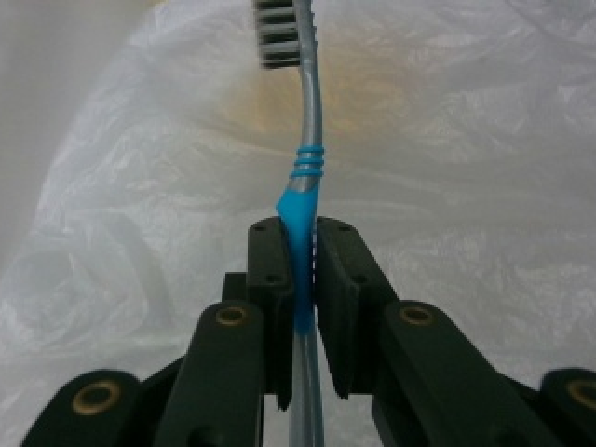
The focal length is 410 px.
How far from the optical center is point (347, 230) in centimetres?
10.1

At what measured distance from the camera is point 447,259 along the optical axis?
0.167m

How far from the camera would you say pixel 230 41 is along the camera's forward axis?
235mm

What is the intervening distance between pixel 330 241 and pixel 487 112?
0.138 m

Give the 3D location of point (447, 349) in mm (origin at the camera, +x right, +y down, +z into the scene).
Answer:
(23, 19, 63)

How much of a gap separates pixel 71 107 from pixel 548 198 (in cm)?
25.0

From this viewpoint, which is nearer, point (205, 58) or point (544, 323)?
point (544, 323)

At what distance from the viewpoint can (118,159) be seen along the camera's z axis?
204 mm

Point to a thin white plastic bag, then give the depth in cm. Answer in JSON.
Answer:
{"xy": [526, 168], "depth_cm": 18.0}

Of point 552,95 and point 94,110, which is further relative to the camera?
point 94,110

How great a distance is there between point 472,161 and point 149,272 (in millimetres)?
151

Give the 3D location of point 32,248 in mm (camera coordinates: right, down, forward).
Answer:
(-130, 12, 188)

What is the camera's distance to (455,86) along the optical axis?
201mm

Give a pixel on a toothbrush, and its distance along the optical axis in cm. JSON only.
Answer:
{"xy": [304, 177], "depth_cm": 10.0}

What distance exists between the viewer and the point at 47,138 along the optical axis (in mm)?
220

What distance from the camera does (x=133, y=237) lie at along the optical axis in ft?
0.601

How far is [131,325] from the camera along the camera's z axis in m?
0.166

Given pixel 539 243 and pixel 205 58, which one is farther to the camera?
pixel 205 58

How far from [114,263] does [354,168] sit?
11.8cm
